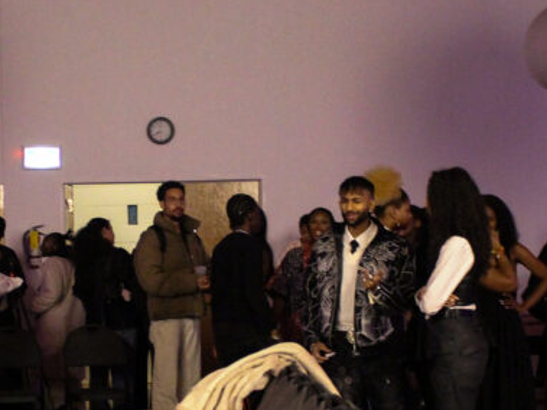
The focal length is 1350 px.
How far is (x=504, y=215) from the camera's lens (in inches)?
261

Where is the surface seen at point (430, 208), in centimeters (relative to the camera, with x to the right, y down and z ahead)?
(61, 2, 541)

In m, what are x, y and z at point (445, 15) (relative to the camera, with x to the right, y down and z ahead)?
(1.34, -1.49, 10.92)

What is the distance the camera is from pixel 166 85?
10.7m

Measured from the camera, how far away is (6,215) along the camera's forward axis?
34.7 feet

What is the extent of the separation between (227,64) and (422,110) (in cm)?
157

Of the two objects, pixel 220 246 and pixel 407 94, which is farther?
pixel 407 94

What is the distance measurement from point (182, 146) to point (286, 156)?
2.70 feet

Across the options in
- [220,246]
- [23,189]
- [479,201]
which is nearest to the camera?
[479,201]

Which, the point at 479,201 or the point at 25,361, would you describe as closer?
the point at 479,201

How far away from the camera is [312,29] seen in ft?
35.6

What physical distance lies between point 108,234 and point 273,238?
5.47ft

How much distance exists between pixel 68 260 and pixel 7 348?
37.8 inches

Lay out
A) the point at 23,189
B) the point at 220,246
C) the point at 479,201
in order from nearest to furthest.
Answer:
the point at 479,201 < the point at 220,246 < the point at 23,189

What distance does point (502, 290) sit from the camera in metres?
6.08

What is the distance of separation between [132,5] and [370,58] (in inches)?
75.9

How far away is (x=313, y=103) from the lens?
1079 cm

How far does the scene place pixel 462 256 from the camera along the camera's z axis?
527cm

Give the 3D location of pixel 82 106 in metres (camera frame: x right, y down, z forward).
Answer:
(-1.51, -0.79, 10.66)

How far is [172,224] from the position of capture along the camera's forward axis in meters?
8.23

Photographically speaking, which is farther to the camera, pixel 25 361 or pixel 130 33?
pixel 130 33

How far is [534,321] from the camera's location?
10344 millimetres

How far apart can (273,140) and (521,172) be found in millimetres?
1956
